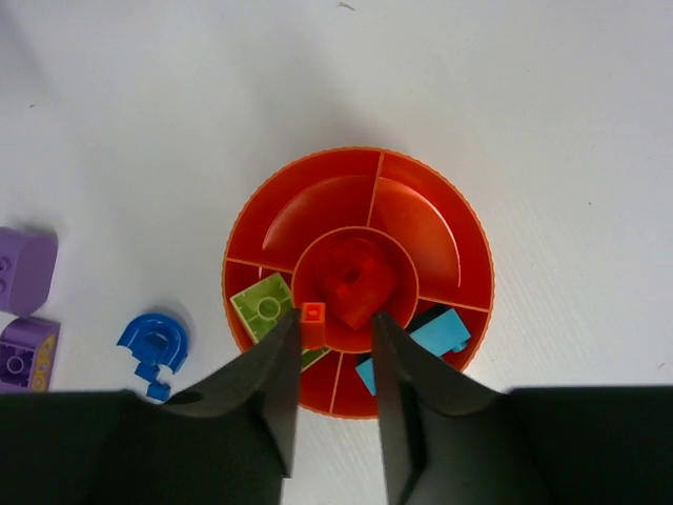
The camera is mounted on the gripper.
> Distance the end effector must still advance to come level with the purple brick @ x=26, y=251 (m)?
0.121 meters along the approach axis.
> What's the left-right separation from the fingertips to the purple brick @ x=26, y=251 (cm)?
My estimate is 22.9 centimeters left.
